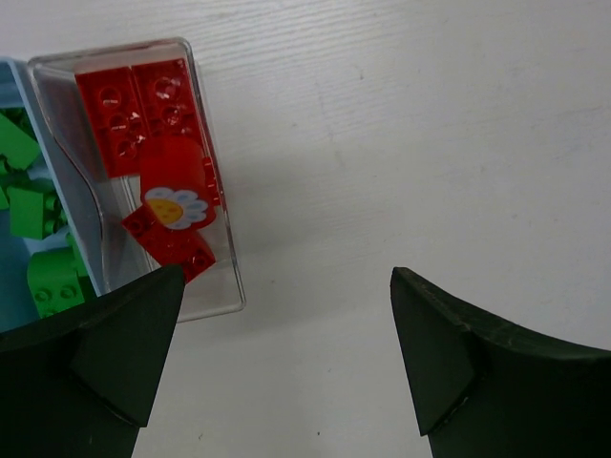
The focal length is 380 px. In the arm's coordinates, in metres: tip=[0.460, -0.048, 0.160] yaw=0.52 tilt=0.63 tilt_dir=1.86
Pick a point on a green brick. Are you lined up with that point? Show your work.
Green brick: at (36, 218)
Going straight down, the gripper lands at: (262, 203)
Offset right in the image ~ -0.143 m
Offset up in the image ~ 0.002 m
Image right, in the arm's axes = (cos(yaw), sin(yaw)) = (cos(0.52), sin(0.52)) = (0.868, 0.497)
Image up, in the arm's axes = (-sin(yaw), cos(yaw)) = (-0.497, 0.868)
Move = offset right * image right + offset up * image up = -0.143 * (0.868, 0.497) + 0.002 * (-0.497, 0.868) = (-0.125, -0.069) m
Goal = tip + move = (0.460, -0.048) + (-0.125, -0.069) = (0.335, -0.117) m
Distance to move = sqrt((-0.125)**2 + (-0.069)**2) = 0.143 m
Lined up (within 0.02 m)? 0.143 >= 0.02, so no
